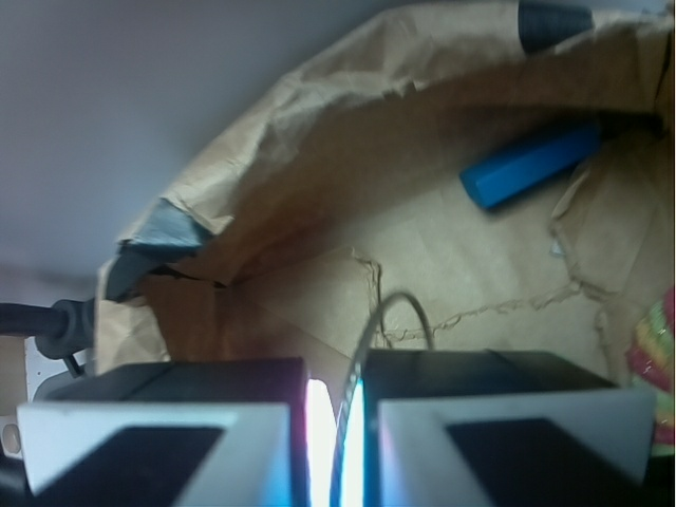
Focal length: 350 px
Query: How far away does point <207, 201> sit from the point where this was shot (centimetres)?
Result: 12.4 centimetres.
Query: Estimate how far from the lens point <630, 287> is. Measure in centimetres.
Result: 16.2 centimetres.
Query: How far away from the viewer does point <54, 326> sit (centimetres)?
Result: 24.4 centimetres.
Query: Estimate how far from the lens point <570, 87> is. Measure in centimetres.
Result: 12.6 centimetres.
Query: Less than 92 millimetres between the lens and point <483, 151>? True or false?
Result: False.
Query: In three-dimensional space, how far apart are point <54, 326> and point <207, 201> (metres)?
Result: 0.210 metres.
